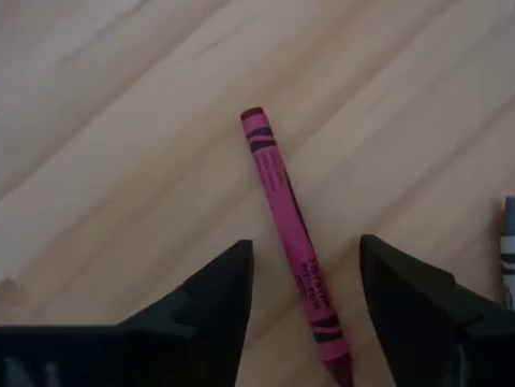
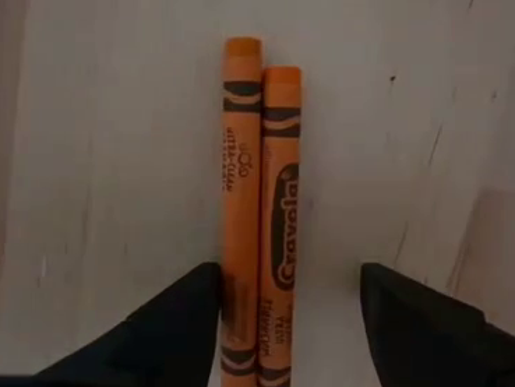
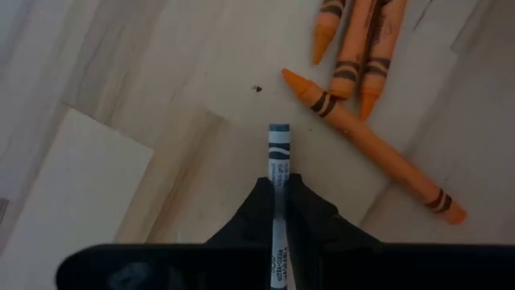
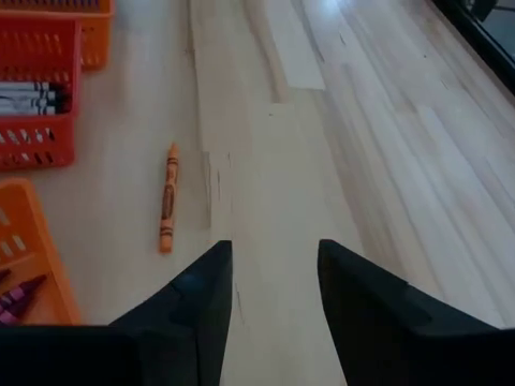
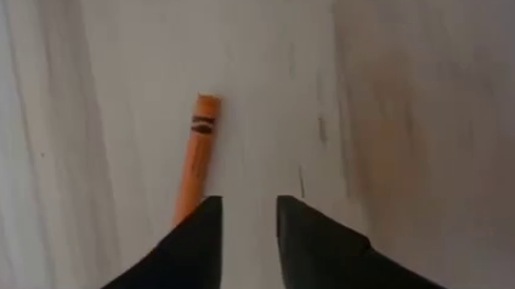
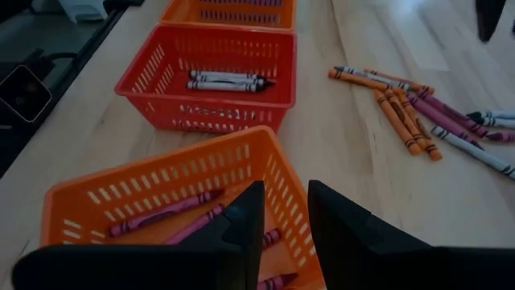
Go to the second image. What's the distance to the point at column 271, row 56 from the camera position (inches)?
Close to 3.9 in.
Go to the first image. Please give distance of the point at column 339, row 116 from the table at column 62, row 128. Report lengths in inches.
Roughly 3.5 in in a straight line.
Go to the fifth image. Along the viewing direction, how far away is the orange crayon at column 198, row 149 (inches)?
Somewhere near 6.2 in.
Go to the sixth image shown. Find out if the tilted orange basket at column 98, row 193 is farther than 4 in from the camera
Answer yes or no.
Yes
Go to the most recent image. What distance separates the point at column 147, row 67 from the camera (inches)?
10.3 in or so.
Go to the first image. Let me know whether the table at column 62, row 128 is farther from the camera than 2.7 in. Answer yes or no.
Yes
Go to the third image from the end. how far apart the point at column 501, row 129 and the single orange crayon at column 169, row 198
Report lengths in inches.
I'd say 14.5 in.
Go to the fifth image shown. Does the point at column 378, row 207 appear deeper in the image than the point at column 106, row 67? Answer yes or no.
No
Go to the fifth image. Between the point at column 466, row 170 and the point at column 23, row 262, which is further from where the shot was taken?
I'd go with the point at column 23, row 262.
